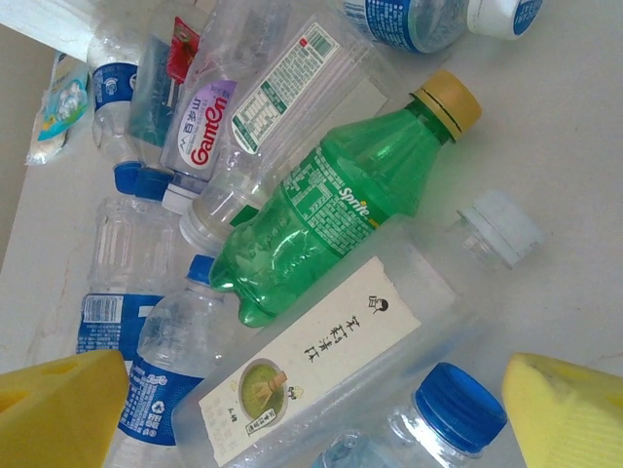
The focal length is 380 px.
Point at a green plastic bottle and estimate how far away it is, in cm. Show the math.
Position in the image: (364, 175)
Endpoints: (217, 289), (472, 96)
Span in the image = √((472 − 217)² + (289 − 96)²) = 320 px
Real span ≈ 15.7 cm
Depth = focal length × real span / span in the image = 380 × 15.7 / 320 = 18.6 cm
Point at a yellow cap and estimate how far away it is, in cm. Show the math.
Position in the image: (444, 95)
Endpoints: (429, 78), (471, 126)
Span in the image = √((471 − 429)² + (126 − 78)²) = 64 px
Real span ≈ 2.9 cm
Depth = focal length × real span / span in the image = 380 × 2.9 / 64 = 17.2 cm
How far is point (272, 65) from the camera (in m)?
0.21
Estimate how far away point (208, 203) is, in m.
0.24
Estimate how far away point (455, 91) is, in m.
0.17
